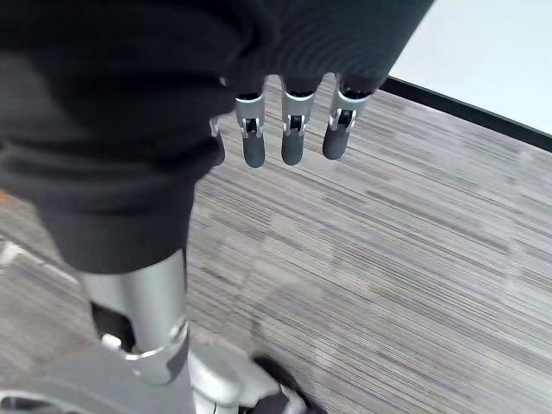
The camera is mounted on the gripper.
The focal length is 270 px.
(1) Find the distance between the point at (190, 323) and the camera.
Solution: about 0.531 m
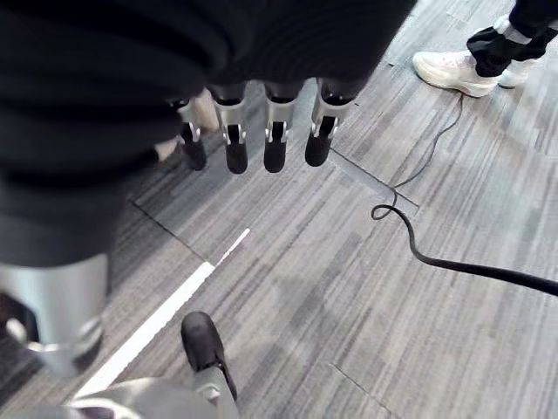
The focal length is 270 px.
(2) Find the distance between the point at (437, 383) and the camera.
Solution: about 0.534 m
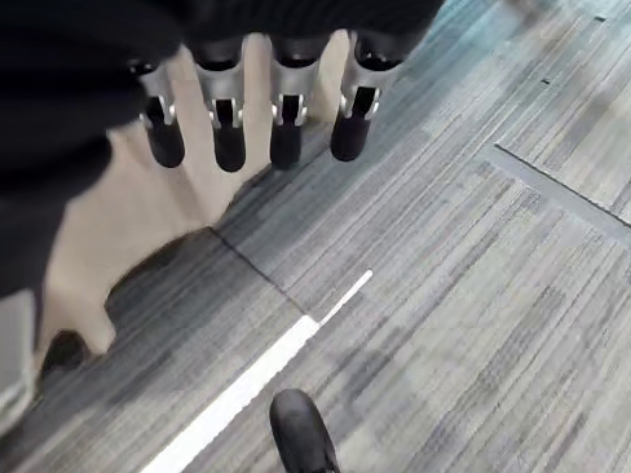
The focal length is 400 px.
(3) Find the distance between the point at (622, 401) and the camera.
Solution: about 0.541 m
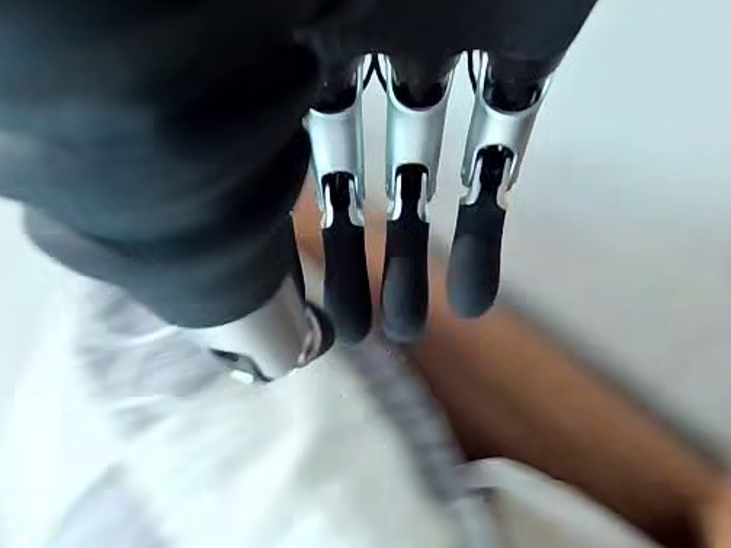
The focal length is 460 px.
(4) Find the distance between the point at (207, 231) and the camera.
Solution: about 0.067 m
